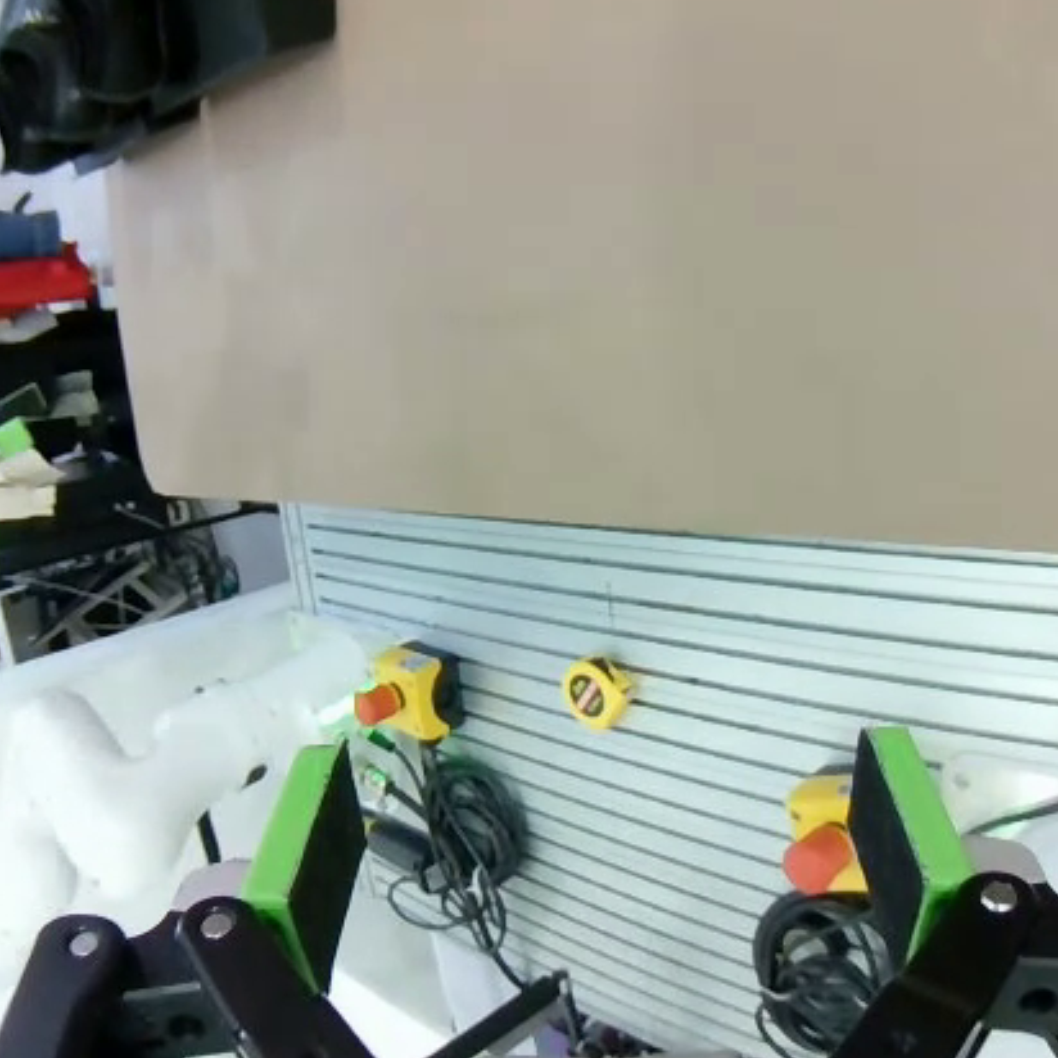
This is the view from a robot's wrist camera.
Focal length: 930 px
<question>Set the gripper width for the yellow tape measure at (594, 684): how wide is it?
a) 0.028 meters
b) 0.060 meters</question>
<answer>b</answer>
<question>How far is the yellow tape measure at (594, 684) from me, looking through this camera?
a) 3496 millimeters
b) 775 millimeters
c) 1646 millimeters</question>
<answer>b</answer>
